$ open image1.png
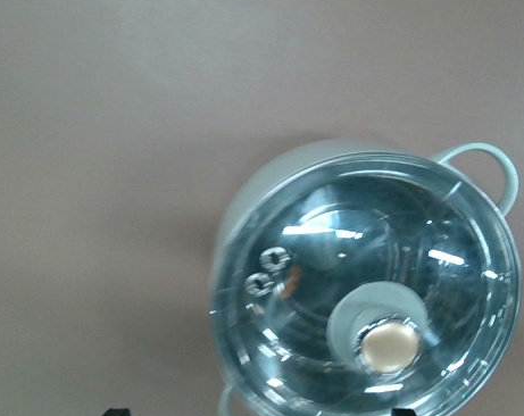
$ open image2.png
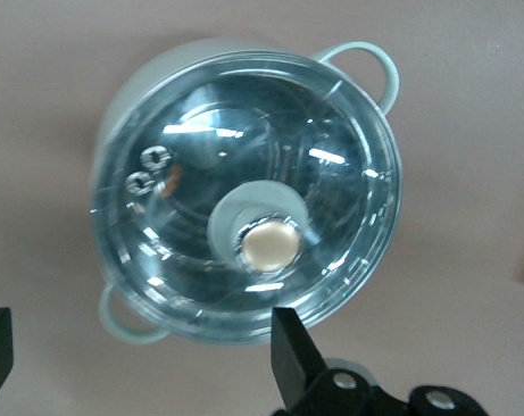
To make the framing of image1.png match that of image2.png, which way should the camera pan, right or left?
right
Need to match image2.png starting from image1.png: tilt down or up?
down
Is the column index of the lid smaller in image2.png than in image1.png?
yes
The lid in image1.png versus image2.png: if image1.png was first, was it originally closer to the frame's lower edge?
yes
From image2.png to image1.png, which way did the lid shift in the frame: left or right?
right
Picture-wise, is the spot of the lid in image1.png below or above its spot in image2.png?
below
